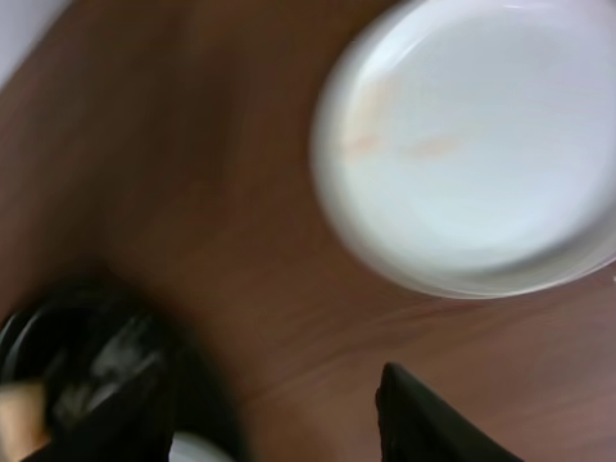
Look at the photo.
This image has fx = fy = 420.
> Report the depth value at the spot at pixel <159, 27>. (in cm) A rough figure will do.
35
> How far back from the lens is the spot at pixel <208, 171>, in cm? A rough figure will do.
34
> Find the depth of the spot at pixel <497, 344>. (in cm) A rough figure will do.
28
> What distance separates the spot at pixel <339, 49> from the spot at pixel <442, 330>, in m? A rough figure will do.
0.21
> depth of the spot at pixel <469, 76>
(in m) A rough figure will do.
0.27
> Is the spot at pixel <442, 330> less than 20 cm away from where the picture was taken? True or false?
False.
